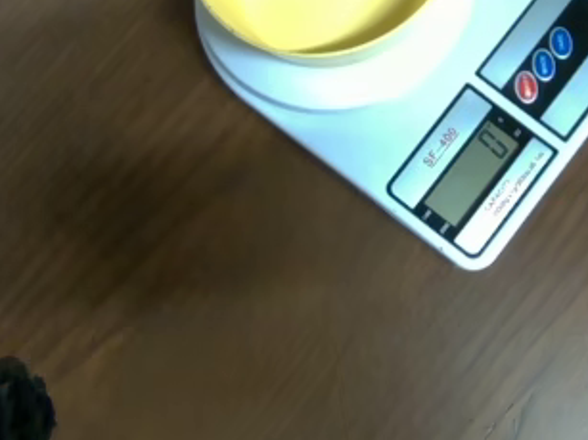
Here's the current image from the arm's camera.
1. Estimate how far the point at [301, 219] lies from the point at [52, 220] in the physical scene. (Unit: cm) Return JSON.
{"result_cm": 13.7}
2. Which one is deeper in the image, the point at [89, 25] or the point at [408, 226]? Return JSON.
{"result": "point at [89, 25]"}
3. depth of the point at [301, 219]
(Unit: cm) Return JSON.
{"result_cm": 32.3}
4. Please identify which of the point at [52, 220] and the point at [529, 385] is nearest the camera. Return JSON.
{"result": "point at [529, 385]"}
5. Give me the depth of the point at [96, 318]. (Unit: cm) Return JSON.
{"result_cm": 33.6}
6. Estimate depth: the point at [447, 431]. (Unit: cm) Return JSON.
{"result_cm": 29.5}
